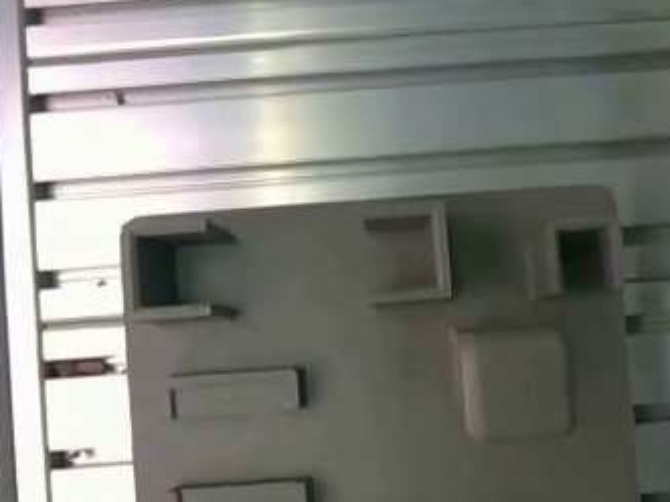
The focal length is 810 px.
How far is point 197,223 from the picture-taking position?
1.052ft

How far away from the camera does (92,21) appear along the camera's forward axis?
38.2 centimetres

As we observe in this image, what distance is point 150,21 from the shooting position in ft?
1.242

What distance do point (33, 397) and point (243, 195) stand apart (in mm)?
129

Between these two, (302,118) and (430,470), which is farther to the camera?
(302,118)

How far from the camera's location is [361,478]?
342 mm

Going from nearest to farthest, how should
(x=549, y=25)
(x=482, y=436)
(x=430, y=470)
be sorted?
(x=482, y=436)
(x=430, y=470)
(x=549, y=25)

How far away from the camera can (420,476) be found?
340 millimetres

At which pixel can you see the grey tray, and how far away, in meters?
(363, 405), 0.344 meters

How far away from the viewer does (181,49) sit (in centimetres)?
37.6

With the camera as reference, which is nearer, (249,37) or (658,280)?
(658,280)

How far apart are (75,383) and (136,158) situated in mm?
103

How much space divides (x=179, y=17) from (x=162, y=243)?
0.353ft

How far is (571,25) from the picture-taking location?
0.361 meters

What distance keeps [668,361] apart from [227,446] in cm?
19.7

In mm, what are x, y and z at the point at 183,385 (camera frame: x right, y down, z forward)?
(-63, 57, 341)

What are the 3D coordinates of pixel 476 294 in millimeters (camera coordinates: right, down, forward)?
(62, 19, 346)

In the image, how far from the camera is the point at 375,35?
1.209ft
